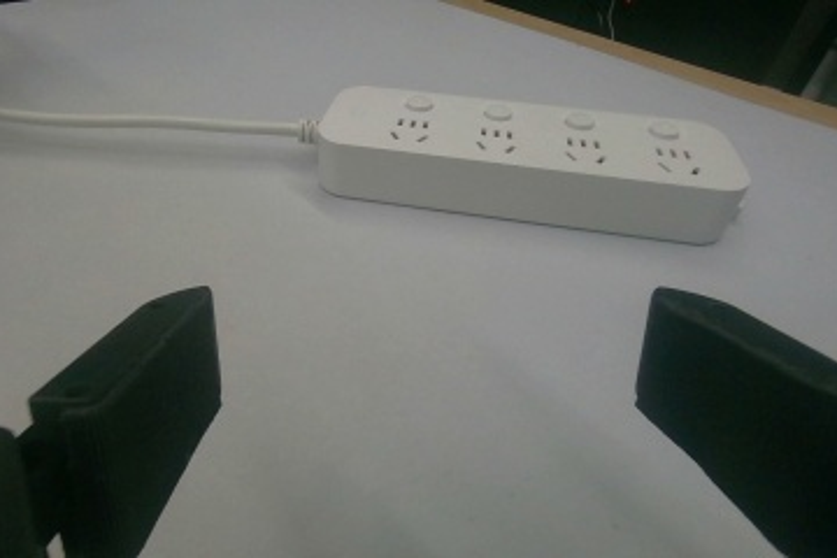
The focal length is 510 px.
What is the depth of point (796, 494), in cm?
6.6
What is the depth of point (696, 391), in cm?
8.1
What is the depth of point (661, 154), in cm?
23.9
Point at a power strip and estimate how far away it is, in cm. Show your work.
Location: (552, 166)
Opposite edges: (320, 133), (744, 189)
Size in pixels = √((744 - 320)² + (189 - 133)²) = 428 px
Actual size ≈ 19.2 cm
Distance = focal length · actual size / size in pixels = 510 · 19.2 / 428 = 22.9 cm
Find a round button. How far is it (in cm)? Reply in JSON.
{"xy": [417, 103], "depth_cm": 26.5}
